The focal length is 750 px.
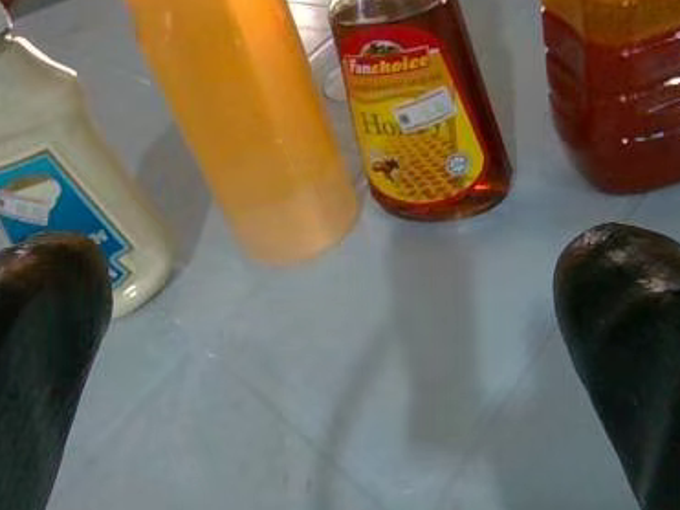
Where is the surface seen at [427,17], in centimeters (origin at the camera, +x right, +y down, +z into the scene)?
(2.7, -7.6, 23.5)

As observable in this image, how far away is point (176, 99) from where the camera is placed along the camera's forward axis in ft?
0.802

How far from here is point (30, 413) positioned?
74 mm

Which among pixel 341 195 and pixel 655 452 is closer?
pixel 655 452

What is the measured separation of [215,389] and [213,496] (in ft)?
0.142

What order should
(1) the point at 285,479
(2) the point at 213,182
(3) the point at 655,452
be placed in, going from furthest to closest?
1. (2) the point at 213,182
2. (1) the point at 285,479
3. (3) the point at 655,452

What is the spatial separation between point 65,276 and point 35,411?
0.017 meters

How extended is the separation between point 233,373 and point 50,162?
0.329 feet

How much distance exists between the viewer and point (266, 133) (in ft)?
0.838

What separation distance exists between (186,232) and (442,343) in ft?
0.475

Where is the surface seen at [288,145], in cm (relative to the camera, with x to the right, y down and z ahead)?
(-1.9, -3.9, 26.2)

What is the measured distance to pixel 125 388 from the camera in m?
0.275

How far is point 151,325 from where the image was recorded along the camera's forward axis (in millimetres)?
297

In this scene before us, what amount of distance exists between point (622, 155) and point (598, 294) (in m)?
0.179

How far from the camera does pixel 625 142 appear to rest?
248 millimetres

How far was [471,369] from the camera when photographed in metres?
0.234

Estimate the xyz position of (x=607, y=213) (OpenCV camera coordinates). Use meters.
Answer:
(0.093, -0.015, 0.265)

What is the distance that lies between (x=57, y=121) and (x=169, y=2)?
6.5cm

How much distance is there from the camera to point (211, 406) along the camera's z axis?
256mm

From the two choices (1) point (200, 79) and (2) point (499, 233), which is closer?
(1) point (200, 79)

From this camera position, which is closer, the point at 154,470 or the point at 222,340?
the point at 154,470

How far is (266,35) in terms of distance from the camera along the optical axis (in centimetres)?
24.2

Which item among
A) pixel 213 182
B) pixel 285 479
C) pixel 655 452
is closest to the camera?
pixel 655 452
